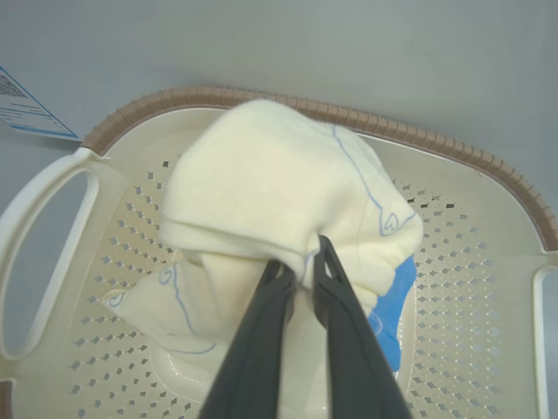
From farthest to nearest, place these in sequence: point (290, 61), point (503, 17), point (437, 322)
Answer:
point (437, 322), point (290, 61), point (503, 17)

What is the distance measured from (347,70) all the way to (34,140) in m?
0.321

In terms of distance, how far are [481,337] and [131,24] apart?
0.934ft

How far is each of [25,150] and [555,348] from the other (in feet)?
2.006

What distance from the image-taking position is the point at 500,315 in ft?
0.567

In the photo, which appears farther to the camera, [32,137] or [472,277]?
[32,137]

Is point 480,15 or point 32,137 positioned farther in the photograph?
point 32,137

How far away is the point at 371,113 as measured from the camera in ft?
0.587

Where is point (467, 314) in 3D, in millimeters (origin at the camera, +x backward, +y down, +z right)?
(-198, 78, 140)

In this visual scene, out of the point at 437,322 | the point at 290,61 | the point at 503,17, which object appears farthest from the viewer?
the point at 437,322

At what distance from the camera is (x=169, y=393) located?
23.6 centimetres

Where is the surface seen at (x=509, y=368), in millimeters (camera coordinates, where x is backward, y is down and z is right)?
(-158, 98, 140)

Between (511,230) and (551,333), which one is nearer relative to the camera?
(511,230)

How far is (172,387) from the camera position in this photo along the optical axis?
0.240 meters

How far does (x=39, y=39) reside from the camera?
6.59 inches

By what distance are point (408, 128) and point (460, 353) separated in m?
0.165

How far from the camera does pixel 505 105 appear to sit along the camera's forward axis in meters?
0.149

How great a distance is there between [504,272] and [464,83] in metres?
0.127

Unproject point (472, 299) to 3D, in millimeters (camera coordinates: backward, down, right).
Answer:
(-196, 67, 142)

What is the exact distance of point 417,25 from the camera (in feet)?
0.379

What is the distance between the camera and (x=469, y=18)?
0.107 meters

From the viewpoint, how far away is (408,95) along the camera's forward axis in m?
0.158

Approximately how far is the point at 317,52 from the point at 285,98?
3.8 cm
